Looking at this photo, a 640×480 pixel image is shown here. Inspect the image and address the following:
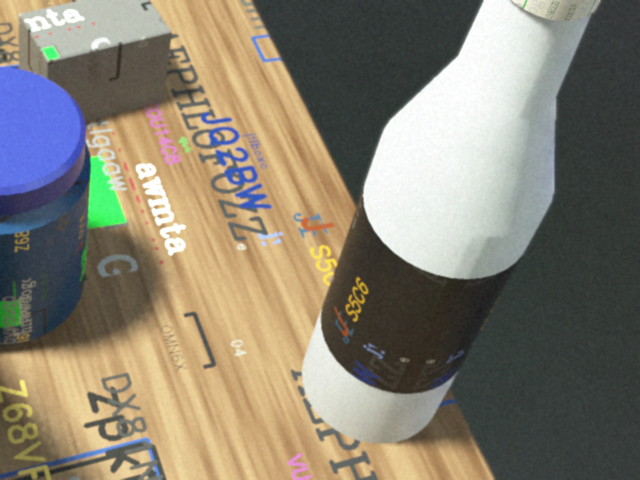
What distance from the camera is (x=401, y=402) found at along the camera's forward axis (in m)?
0.438

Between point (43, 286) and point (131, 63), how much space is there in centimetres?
13.8

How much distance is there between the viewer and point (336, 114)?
1.458 meters

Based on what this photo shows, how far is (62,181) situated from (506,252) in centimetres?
15.5

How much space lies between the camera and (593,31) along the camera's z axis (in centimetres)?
167.2

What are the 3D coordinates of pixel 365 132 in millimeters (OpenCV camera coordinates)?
(58, -137, 1448)

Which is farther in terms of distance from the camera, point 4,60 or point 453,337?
point 4,60

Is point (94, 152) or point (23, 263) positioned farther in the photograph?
point (94, 152)

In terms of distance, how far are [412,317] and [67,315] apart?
0.497 feet

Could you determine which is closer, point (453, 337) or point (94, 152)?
point (453, 337)

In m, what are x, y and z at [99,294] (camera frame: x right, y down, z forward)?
(-0.093, 0.023, 0.481)

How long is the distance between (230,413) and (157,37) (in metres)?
0.178

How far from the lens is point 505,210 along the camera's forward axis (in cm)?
35.4

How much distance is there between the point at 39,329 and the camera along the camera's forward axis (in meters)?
0.452

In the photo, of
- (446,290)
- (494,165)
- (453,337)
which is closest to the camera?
(494,165)

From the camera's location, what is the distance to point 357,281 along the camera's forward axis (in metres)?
0.402

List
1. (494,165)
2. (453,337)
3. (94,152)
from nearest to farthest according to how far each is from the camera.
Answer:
(494,165)
(453,337)
(94,152)

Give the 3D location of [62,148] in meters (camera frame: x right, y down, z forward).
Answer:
(-0.090, -0.032, 0.399)

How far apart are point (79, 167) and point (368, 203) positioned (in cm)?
10.6

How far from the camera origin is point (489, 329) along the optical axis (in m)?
1.292

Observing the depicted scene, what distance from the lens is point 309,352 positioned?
0.464 meters

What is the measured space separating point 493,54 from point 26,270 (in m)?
0.193

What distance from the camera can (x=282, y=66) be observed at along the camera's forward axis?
59.1 centimetres
